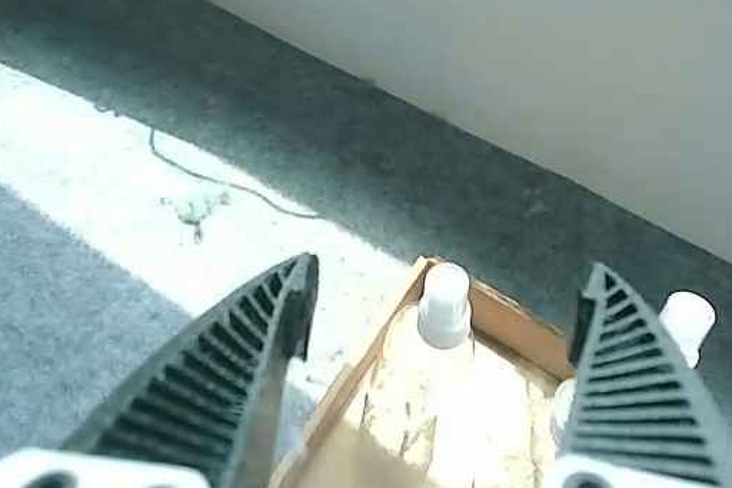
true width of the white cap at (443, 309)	0.02 metres
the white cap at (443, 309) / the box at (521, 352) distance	0.15 metres
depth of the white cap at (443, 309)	0.25 metres
